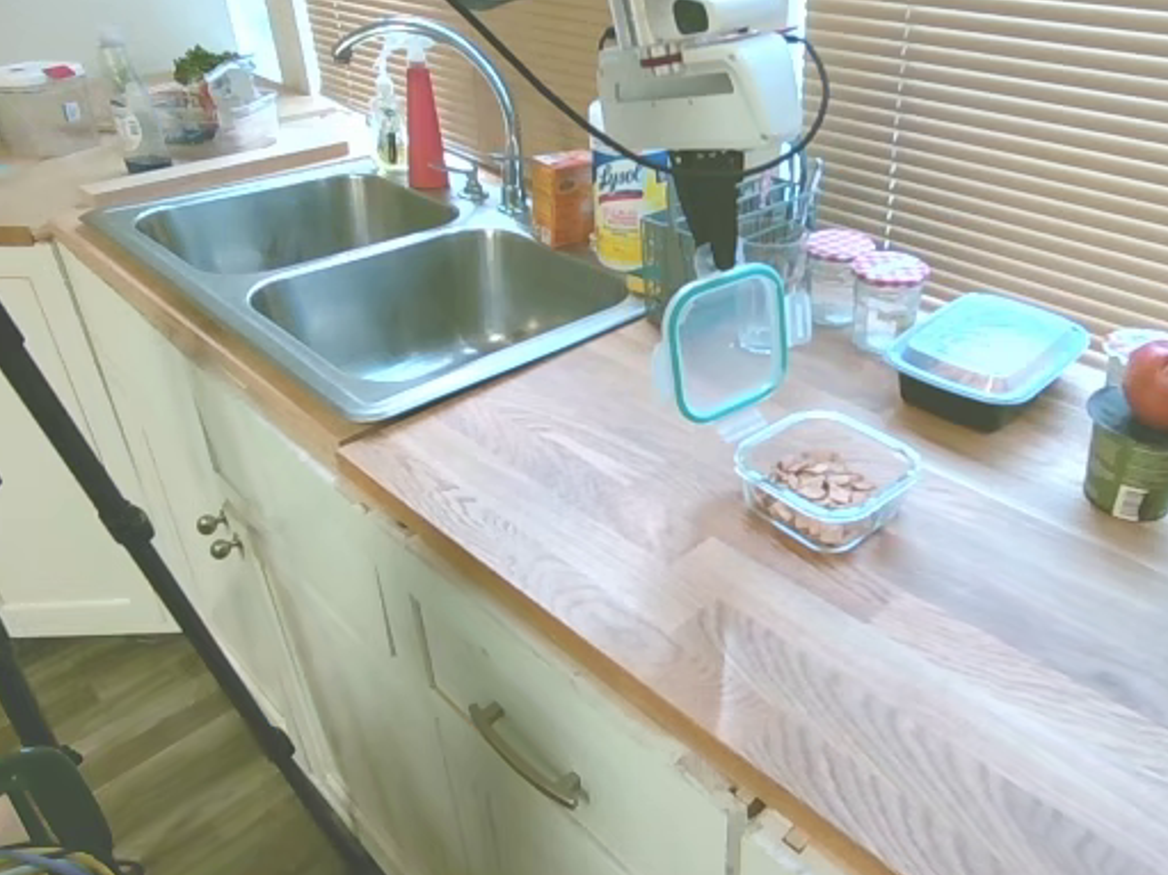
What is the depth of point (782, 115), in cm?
60.1
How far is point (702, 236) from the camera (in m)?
0.714
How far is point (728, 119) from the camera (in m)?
0.625
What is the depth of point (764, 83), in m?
0.588
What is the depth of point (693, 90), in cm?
64.4
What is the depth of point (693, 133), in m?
0.659
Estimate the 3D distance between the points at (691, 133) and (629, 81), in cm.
7.9
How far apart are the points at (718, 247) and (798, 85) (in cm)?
14.6
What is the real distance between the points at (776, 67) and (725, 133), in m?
0.060
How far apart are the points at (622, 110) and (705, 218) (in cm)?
11.1
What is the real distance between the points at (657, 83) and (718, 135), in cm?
7.5
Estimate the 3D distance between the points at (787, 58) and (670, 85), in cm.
10.2
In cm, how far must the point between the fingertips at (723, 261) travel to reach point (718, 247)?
2.2
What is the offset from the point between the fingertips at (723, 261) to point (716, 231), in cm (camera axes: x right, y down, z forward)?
-0.6, -2.0, -2.6
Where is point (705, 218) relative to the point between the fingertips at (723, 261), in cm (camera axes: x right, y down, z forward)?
-1.5, -3.1, -2.2
